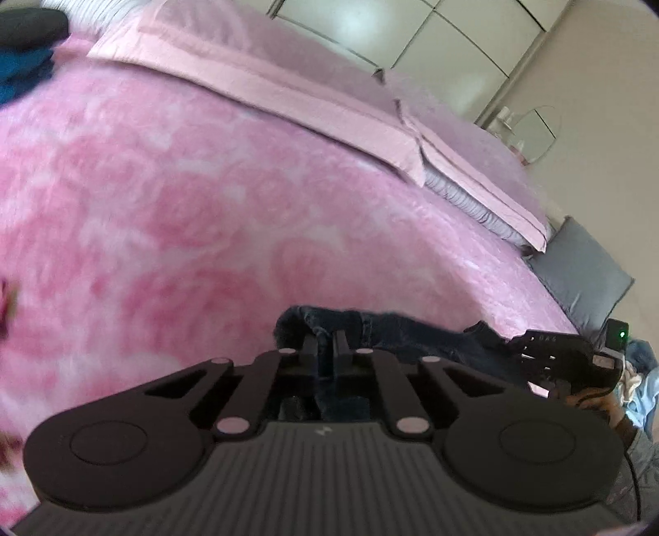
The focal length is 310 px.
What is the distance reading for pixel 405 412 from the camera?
0.205 feet

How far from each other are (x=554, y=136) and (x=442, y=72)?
35.35 inches

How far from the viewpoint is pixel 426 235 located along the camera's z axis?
1.809 feet

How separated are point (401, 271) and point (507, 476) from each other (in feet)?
1.183

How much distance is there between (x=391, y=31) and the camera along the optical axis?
1566mm

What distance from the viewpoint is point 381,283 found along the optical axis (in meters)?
0.341

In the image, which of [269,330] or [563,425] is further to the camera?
[269,330]

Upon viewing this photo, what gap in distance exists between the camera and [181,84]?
1.504 ft

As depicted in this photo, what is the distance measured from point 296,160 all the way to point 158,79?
31.7 cm

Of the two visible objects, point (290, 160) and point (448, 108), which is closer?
point (290, 160)

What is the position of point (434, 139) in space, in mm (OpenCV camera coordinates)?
(271, -301, 665)

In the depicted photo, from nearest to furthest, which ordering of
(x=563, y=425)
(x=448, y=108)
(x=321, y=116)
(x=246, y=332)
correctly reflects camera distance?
(x=563, y=425), (x=246, y=332), (x=321, y=116), (x=448, y=108)

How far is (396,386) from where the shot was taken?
75 millimetres

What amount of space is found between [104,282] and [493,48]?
8.280ft

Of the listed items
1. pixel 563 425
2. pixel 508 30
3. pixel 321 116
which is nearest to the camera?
pixel 563 425

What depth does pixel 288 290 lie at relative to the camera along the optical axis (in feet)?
0.809

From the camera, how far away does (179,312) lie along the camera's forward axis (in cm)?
17.6

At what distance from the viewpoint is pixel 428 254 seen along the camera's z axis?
484 mm

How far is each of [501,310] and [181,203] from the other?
539mm

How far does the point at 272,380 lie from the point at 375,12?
2.196 m

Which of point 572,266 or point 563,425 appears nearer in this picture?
point 563,425

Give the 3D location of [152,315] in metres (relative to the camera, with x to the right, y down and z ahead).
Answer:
(-0.101, 0.031, 0.162)

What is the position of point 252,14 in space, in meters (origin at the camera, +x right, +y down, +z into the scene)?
(-0.155, -0.552, 0.501)
